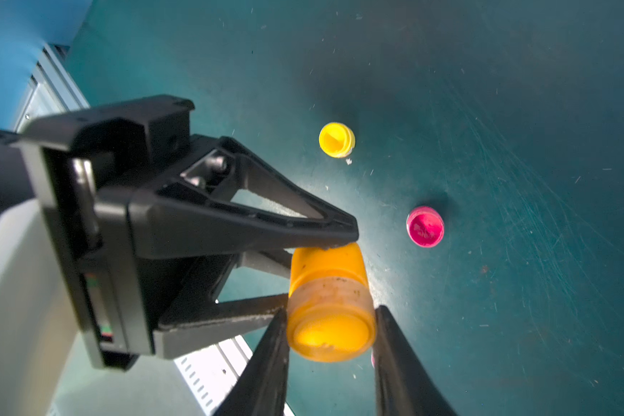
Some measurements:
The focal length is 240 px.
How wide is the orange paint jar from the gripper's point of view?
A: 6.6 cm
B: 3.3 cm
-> B: 3.3 cm
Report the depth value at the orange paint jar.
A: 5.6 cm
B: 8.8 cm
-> B: 8.8 cm
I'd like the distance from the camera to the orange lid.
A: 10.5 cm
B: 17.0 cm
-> A: 10.5 cm
